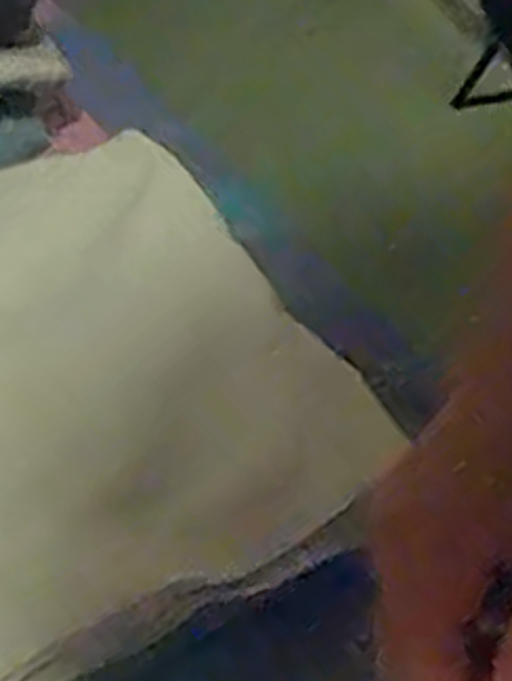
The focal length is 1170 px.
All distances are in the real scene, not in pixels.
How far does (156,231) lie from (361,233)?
0.093 meters

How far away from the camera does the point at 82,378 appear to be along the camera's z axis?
505 millimetres

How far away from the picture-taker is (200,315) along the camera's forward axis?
1.701ft

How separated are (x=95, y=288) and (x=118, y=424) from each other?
7.0 cm

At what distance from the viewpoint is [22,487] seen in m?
0.475

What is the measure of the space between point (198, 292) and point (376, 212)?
0.087m

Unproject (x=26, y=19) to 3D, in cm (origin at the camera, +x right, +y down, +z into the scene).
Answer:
(-11.1, -15.4, 58.6)

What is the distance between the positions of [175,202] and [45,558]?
179mm

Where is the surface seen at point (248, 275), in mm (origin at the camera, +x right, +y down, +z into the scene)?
(-3, -29, 526)

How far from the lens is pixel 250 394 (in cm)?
49.8

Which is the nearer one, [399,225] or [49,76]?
[399,225]

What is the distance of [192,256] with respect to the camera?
533mm

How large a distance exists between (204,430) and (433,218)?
134 mm

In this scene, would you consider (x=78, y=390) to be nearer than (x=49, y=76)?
Yes

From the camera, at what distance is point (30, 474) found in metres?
0.478

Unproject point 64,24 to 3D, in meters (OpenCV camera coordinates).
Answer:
(-0.094, -0.155, 0.597)

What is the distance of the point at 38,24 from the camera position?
59.0 centimetres

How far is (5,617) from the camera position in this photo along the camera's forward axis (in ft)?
1.445

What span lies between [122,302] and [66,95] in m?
0.140

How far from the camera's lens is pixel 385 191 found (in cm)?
53.4
